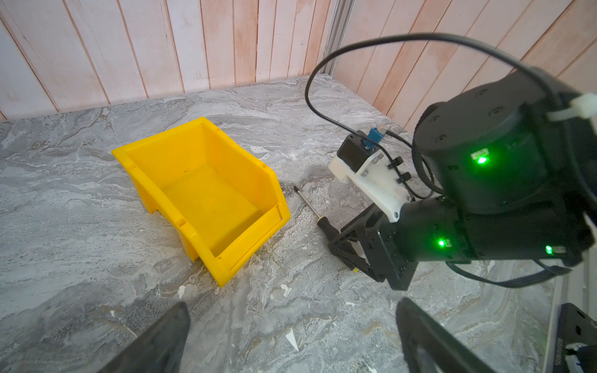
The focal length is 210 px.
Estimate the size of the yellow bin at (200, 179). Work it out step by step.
Physical size: about 18.3 cm
Opposite edges: (153, 135), (261, 244)
Size in the image = sqrt((261 - 153)^2 + (244 - 135)^2) = 153 px
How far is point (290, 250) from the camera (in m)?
0.291
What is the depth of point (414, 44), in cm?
55.0
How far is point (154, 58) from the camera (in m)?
0.428
